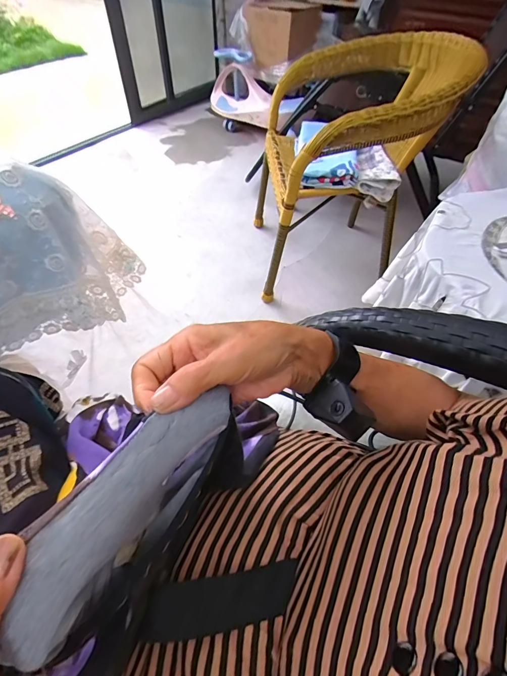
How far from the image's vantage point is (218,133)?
7.085 ft

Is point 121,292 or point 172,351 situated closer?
point 172,351

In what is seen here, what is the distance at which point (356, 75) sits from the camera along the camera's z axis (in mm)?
1204

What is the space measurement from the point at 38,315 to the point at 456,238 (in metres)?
0.67

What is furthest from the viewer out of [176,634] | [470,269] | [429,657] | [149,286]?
[149,286]

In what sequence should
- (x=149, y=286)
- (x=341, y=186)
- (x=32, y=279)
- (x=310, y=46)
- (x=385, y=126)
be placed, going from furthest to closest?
1. (x=310, y=46)
2. (x=149, y=286)
3. (x=341, y=186)
4. (x=385, y=126)
5. (x=32, y=279)

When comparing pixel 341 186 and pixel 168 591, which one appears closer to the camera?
pixel 168 591

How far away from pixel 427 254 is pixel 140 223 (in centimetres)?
138.9

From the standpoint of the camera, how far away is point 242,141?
205.5cm

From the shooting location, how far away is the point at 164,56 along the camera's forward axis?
221.3 centimetres

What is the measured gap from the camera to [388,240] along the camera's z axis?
123.3 cm

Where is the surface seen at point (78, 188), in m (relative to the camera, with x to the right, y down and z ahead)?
(-0.962, -0.818, 1.896)

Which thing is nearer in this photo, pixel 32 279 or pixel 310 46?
pixel 32 279

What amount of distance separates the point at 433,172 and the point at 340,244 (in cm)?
56.4

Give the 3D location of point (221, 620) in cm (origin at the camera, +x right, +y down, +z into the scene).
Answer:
(-2.2, 18.9, 23.2)

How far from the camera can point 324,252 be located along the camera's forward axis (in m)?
1.53

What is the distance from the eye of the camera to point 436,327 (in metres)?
0.35

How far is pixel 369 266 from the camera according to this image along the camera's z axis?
1500 millimetres

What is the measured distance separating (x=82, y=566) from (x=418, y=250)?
608 mm

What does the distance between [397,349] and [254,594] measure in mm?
262

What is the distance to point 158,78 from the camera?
2305 millimetres

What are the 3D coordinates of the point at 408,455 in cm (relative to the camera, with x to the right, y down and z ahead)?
(12.1, 9.2, 27.0)

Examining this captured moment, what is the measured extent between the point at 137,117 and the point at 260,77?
35.86 inches
